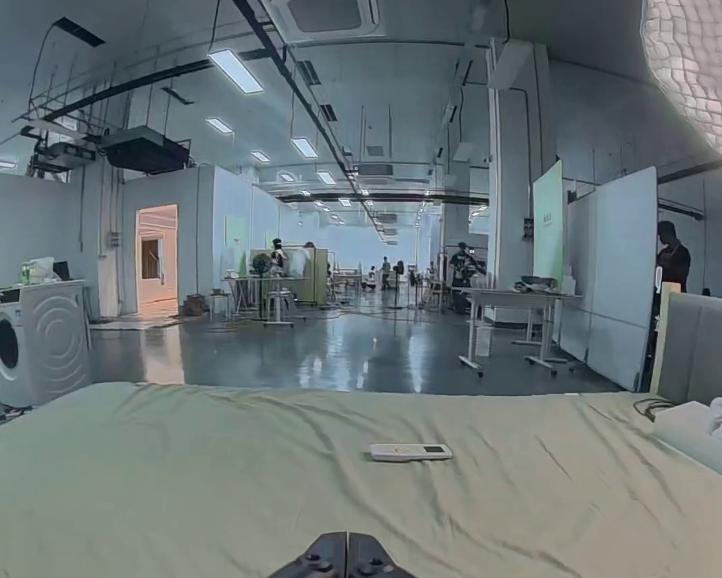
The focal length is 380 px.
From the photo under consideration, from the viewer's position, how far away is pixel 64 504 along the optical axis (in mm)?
418

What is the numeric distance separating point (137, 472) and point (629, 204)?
11.591ft

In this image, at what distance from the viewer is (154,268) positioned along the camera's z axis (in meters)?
7.14

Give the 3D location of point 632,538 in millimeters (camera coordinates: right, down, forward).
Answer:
(394, 330, 371)

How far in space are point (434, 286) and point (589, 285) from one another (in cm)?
362.6

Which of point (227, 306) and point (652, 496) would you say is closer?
point (652, 496)

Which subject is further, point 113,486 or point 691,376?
point 691,376

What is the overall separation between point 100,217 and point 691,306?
325.12 inches

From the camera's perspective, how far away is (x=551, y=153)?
18.869ft

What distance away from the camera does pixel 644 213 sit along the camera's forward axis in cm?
245.2

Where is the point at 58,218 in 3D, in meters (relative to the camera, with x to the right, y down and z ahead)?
(-5.821, -1.698, 5.997)

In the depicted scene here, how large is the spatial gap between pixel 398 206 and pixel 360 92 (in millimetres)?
2373

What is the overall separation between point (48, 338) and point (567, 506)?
283.7cm

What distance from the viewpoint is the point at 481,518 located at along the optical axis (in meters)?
0.46

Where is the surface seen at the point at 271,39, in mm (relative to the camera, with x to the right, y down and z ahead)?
(-1057, -3112, 4070)

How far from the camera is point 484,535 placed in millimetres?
422

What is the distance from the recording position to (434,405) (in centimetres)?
97.3

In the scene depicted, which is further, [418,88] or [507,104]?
[418,88]

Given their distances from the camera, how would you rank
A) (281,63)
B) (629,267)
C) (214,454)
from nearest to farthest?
(214,454), (629,267), (281,63)

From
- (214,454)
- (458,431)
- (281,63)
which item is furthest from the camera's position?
(281,63)

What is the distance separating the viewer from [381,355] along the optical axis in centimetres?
391.5

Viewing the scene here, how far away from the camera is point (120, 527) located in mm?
392

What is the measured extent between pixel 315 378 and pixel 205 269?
4.69 m
